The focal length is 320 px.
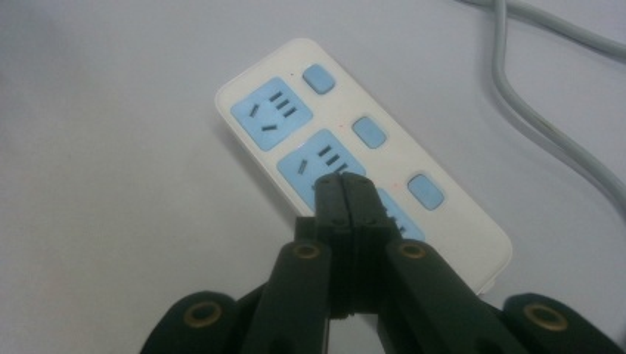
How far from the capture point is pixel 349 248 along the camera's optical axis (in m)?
0.083

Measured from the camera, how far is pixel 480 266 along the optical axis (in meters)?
0.148

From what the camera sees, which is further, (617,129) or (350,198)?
(617,129)

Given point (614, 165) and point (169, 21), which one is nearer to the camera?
point (614, 165)

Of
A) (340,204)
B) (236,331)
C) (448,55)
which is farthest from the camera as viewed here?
(448,55)

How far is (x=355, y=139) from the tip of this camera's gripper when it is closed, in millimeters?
63

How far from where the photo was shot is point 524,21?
226mm

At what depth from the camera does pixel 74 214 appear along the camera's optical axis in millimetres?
187

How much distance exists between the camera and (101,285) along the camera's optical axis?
17.5cm

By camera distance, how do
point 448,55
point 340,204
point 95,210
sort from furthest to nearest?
point 448,55 → point 95,210 → point 340,204

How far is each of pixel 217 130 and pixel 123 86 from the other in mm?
74

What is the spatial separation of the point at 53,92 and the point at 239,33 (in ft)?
0.427

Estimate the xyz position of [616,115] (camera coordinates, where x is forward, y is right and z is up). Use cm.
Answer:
(20.3, 19.4, 3.9)

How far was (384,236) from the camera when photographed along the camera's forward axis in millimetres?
83

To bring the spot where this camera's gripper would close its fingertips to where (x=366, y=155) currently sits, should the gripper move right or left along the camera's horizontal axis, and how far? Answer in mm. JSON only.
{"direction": "right", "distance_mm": 19}

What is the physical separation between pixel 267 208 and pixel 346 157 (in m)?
0.056

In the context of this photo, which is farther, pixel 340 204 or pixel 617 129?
pixel 617 129

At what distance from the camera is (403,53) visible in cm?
21.9

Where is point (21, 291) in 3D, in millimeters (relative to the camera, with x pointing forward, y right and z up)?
(175, -159, -63)

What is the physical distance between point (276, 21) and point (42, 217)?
7.65 inches

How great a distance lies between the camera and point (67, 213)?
0.188m

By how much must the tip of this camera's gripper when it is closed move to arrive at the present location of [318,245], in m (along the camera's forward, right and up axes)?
(-0.036, -0.007, -0.010)

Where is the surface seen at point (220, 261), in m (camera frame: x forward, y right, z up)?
(0.179, -0.051, -0.048)

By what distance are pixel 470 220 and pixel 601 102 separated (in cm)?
14.1

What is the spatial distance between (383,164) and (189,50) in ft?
0.514

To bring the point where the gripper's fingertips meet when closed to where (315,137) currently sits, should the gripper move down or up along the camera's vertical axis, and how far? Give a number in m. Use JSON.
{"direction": "up", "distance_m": 0.027}

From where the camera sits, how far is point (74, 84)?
0.214m
